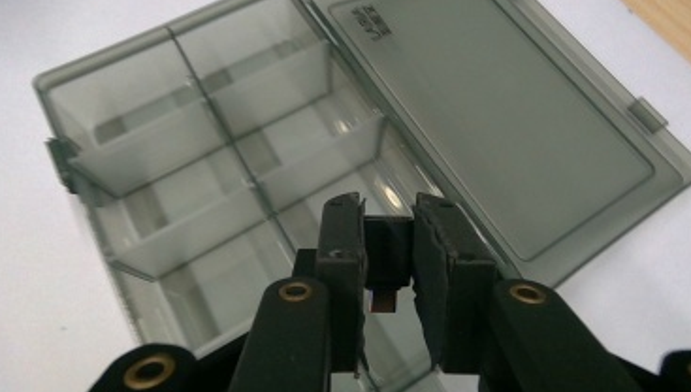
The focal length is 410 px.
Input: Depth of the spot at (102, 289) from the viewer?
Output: About 193 mm.
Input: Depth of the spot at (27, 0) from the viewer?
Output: About 257 mm.
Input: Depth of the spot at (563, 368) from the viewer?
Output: About 47 mm.
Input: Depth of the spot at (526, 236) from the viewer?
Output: About 201 mm.
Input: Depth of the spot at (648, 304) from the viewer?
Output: About 194 mm.
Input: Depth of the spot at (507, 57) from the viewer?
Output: About 242 mm.
